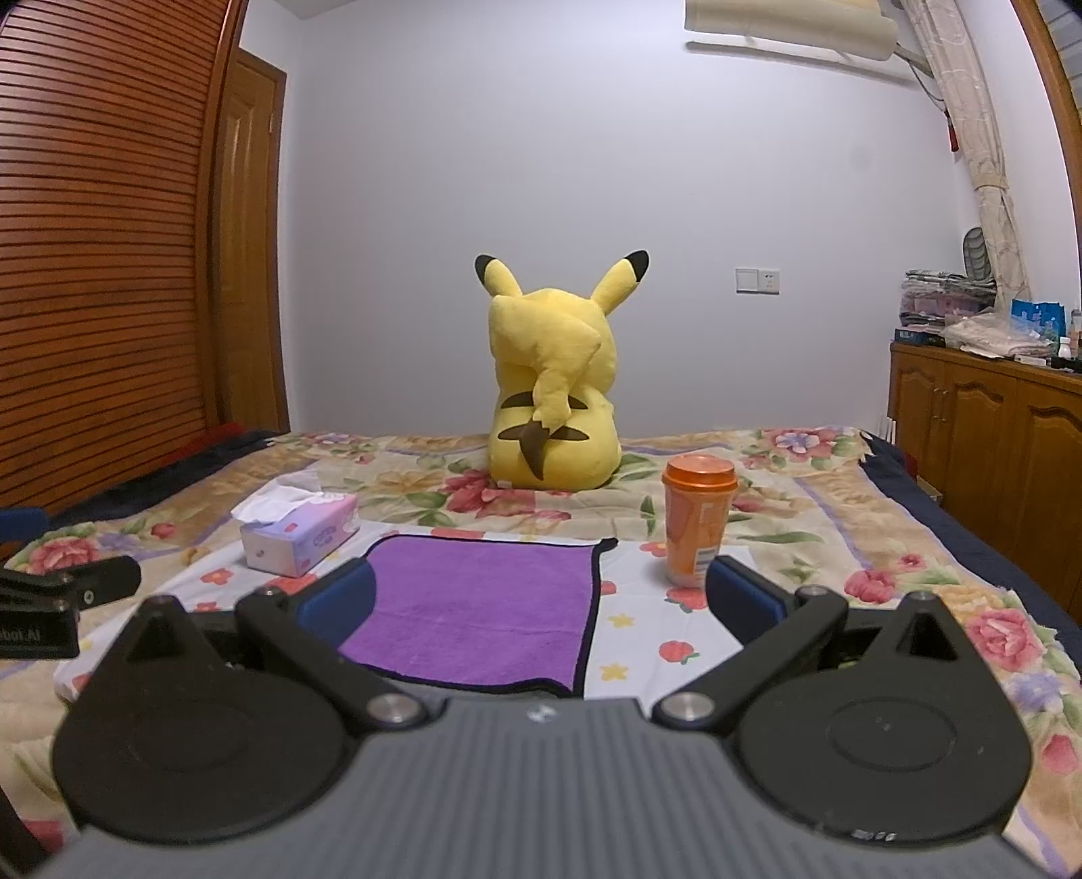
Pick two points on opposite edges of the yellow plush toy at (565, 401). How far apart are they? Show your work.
True size ≈ 35.7 cm
Endpoints: (562, 291), (568, 490)
Apparent size = sqrt((568 - 562)^2 + (490 - 291)^2) = 199 px
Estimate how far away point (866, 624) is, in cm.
7.7
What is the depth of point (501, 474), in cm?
88.6
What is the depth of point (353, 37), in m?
1.600
